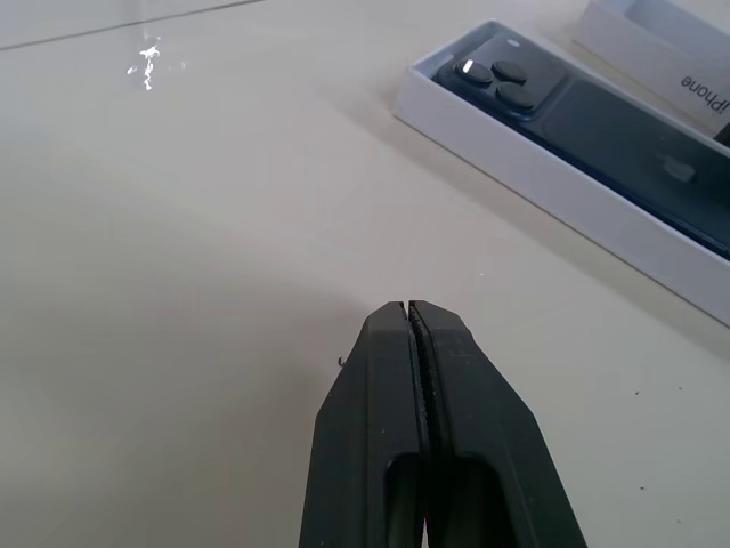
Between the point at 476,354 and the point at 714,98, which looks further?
the point at 714,98

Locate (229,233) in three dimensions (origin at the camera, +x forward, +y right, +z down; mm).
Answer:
(118, -36, -11)

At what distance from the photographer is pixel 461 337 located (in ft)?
0.25

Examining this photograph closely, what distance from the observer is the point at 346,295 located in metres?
0.12

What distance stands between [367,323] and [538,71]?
0.15 metres

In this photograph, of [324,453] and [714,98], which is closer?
[324,453]

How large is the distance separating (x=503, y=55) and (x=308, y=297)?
0.13 m

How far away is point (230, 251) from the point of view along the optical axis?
0.12m

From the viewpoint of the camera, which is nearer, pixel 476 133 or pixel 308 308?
pixel 308 308

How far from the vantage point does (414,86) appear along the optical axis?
0.503ft

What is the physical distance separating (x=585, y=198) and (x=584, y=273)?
0.081ft

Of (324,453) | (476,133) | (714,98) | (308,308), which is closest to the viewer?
(324,453)

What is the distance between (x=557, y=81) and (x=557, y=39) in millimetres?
112

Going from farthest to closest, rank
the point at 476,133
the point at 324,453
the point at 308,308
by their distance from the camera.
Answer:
the point at 476,133, the point at 308,308, the point at 324,453

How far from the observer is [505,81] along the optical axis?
16.1cm

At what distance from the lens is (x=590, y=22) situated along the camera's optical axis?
0.26 meters

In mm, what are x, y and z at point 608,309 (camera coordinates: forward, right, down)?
(139, 75, 11)

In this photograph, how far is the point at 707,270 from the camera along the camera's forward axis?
139 mm

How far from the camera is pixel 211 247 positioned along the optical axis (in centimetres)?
11.4

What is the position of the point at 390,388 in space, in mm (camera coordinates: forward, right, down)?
(65, 3, 16)

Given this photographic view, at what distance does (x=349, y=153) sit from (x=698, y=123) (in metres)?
0.21

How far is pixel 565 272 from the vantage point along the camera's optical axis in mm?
143

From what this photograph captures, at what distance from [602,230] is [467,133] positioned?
0.184 ft
